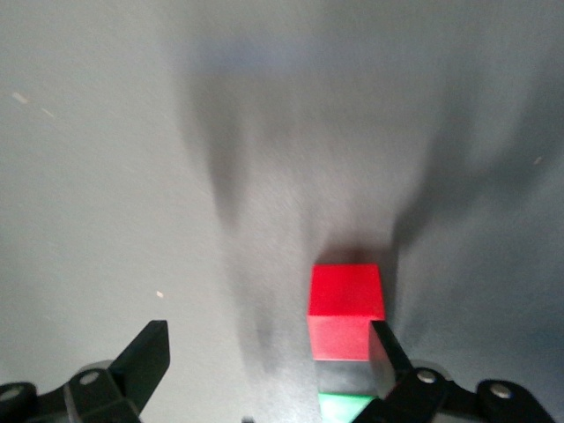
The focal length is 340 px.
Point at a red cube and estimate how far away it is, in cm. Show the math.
Position in the image: (345, 295)
Edges: (346, 264), (346, 359)
Span in pixels = 359 - 264 = 95 px
Real span: about 4.4 cm
Depth = focal length * real span / span in pixels = 340 * 4.4 / 95 = 15.7 cm
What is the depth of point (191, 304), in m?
0.209
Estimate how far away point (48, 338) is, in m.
0.253
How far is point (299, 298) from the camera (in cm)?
19.0
